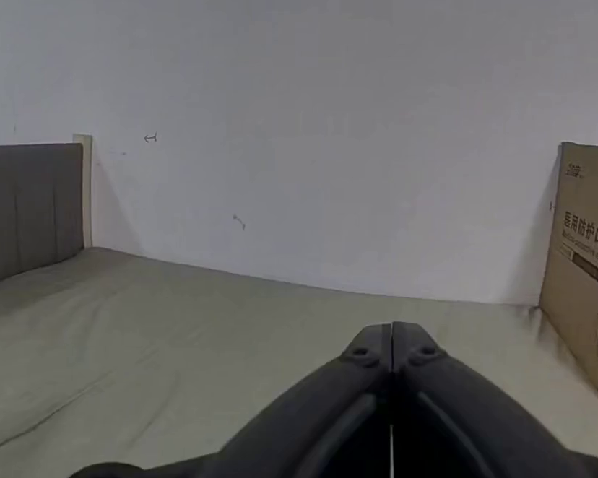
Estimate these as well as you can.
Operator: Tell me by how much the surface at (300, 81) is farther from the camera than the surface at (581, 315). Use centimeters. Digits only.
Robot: 32.1
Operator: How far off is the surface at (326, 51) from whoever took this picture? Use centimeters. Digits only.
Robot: 107.0
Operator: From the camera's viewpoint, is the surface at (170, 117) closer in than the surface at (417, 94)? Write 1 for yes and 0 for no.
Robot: 0
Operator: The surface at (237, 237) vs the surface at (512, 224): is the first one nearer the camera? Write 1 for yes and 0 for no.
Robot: 0
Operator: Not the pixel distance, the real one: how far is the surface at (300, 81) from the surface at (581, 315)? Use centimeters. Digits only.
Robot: 96.7
